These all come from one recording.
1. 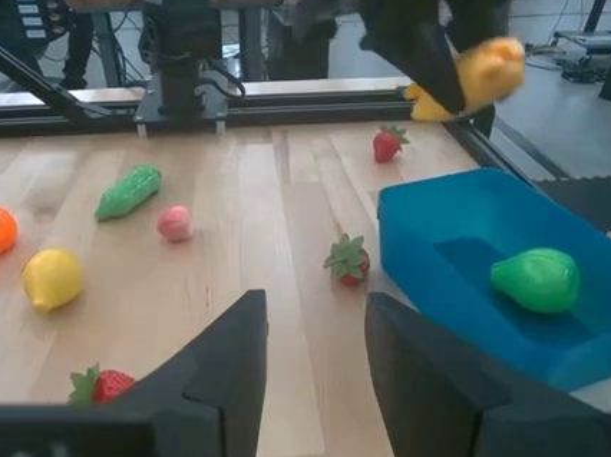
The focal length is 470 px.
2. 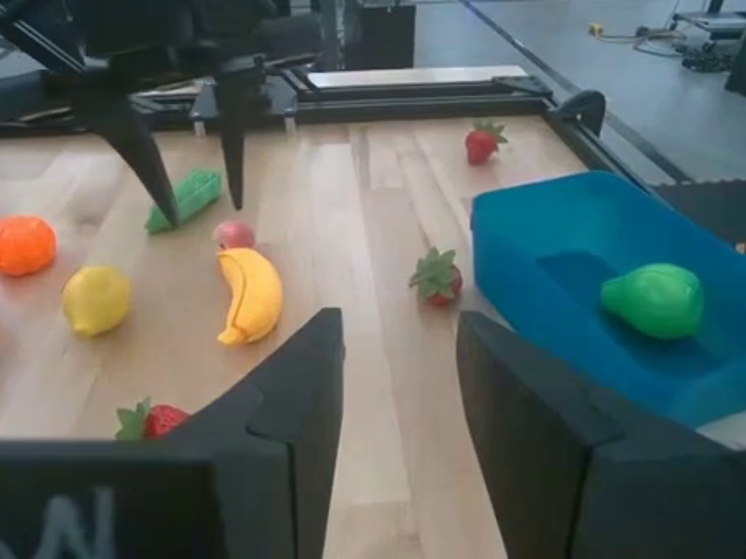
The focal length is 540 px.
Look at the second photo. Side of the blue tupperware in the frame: right.
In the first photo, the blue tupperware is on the right.
